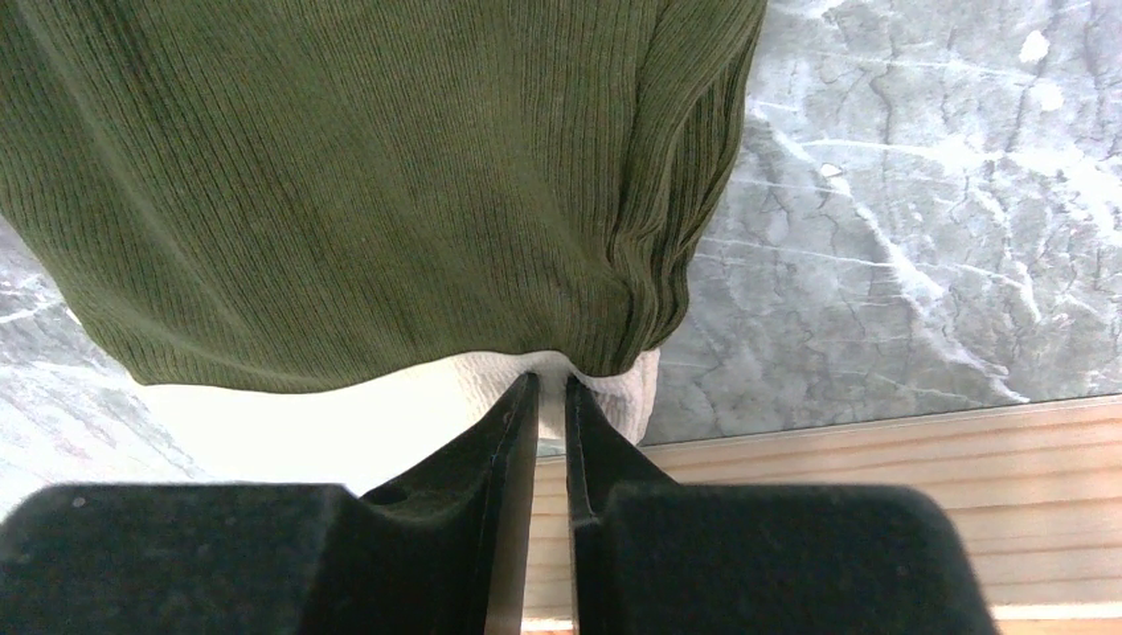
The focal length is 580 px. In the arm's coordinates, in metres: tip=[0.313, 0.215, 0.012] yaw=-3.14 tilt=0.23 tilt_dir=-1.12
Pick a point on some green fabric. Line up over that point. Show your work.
Green fabric: pixel (340, 191)
Spot straight below the gripper: (551, 376)
Error right in the picture ≈ -0.042 m
Error up in the picture ≈ 0.054 m
Picture right, in the arm's axes = (cos(yaw), sin(yaw)) = (cos(-3.14), sin(-3.14)) = (-1.000, -0.002)
Picture up, in the arm's axes = (-sin(yaw), cos(yaw)) = (0.002, -1.000)
Move = error right × picture right + error up × picture up = -0.042 × (-1.000, -0.002) + 0.054 × (0.002, -1.000) = (0.042, -0.054) m
New position = tip + move = (0.313, 0.215) + (0.042, -0.054) = (0.355, 0.161) m
Length of the move = √(0.042² + (-0.054)²) = 0.068 m
Already lined up (within 0.02 m)? 0.068 ≥ 0.02, so no
